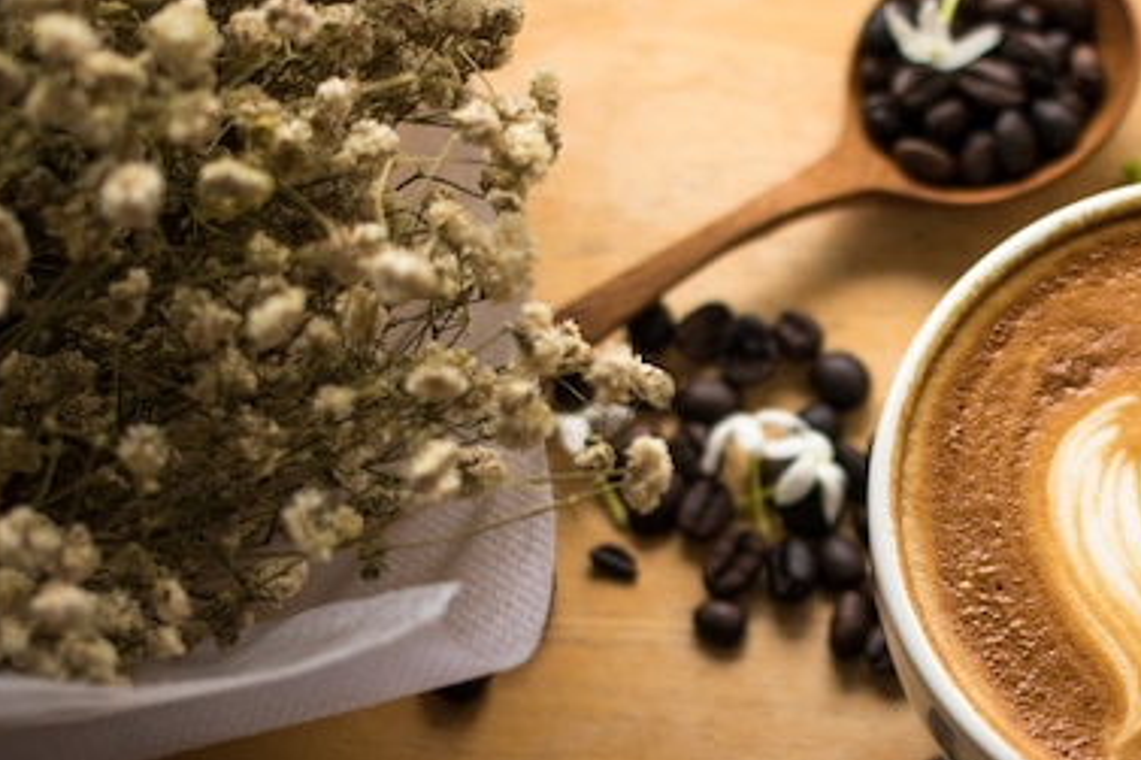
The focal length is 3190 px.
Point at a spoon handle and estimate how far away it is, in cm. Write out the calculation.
Position in the image: (718, 240)
Endpoints: (558, 316), (861, 161)
Span in pixels = sqrt((861 - 558)^2 + (316 - 161)^2) = 340 px
Physical span: about 5.8 cm
Depth = focal length * physical span / span in pixels = 3190 * 5.8 / 340 = 54.4 cm
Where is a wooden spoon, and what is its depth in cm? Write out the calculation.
Position in the image: (873, 158)
Endpoints: (582, 328), (1127, 1)
Span in pixels = sqrt((1127 - 582)^2 + (328 - 1)^2) = 636 px
Physical span: about 10.9 cm
Depth = focal length * physical span / span in pixels = 3190 * 10.9 / 636 = 54.7 cm
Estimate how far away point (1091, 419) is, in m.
0.48
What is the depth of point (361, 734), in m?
0.52
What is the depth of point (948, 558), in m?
0.47
